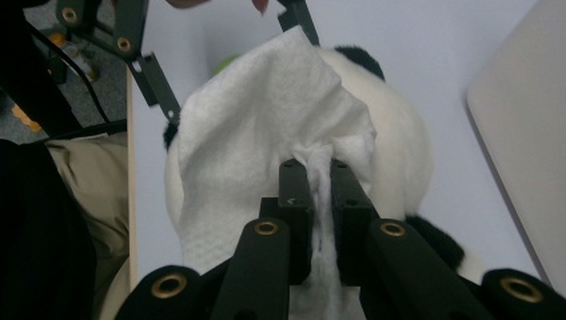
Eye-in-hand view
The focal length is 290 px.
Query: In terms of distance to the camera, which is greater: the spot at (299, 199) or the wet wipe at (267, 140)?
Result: The wet wipe at (267, 140).
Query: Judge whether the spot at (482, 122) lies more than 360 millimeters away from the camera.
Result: No.
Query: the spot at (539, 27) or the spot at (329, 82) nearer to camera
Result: The spot at (329, 82).
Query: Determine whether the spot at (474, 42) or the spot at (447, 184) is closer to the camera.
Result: The spot at (447, 184).
